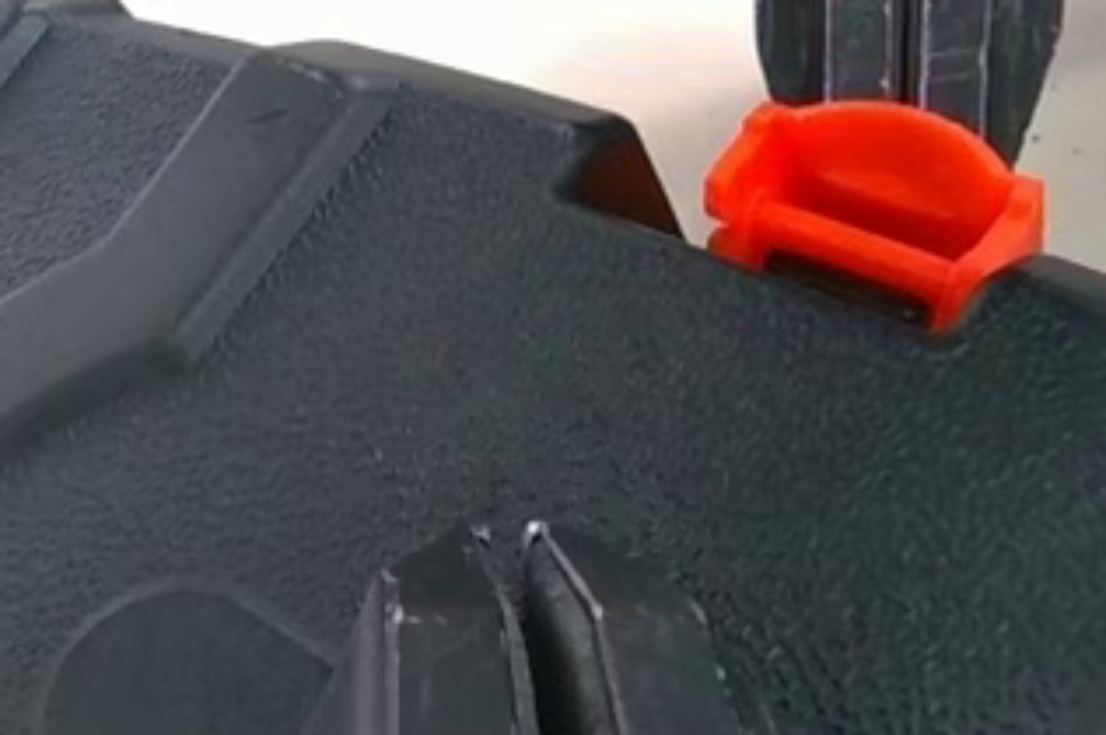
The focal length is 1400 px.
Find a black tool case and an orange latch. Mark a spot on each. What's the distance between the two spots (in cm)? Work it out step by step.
Black tool case: at (208, 694), depth ~ 11.2 cm
Orange latch: at (876, 194), depth ~ 12.2 cm
Offset in the image plane ~ 7.2 cm
Depth offset = 12.2 - 11.2 = 1.0 cm
Total distance = sqrt(offset in the image plane**2 + depth offset**2) = sqrt(7.2**2 + 1.0**2) = 7.3 cm
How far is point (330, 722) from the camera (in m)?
0.075
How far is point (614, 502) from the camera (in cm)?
11.2
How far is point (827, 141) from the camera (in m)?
0.123
